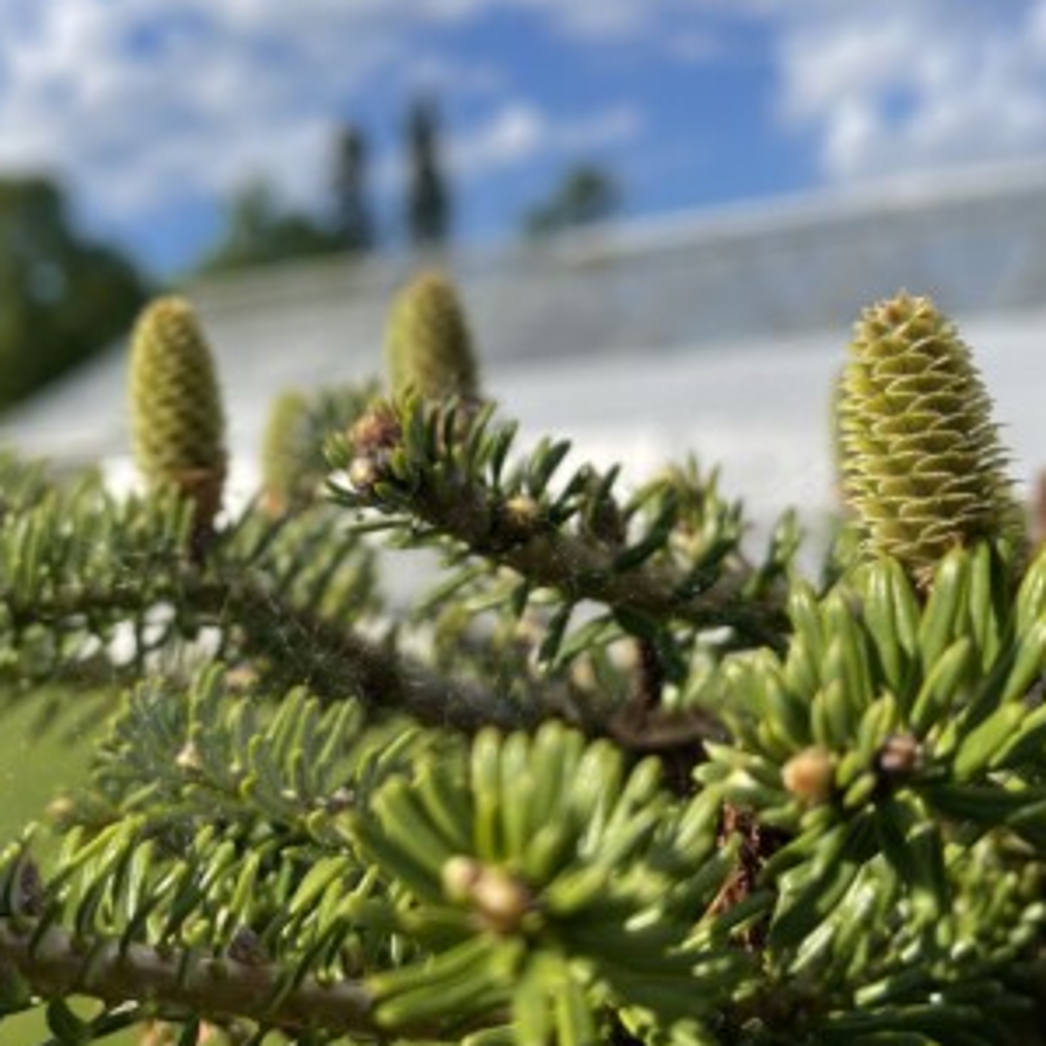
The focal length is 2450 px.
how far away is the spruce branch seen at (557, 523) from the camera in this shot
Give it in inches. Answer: approx. 14.2 inches
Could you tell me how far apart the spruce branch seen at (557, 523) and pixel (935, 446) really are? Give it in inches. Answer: approx. 2.5 inches
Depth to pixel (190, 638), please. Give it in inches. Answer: approx. 16.3 inches
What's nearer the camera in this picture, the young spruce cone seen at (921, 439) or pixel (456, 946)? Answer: pixel (456, 946)
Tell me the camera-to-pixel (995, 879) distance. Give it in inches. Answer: approx. 13.4 inches
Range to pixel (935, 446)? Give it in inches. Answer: approx. 12.5 inches
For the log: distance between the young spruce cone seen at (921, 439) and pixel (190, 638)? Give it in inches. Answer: approx. 5.7 inches
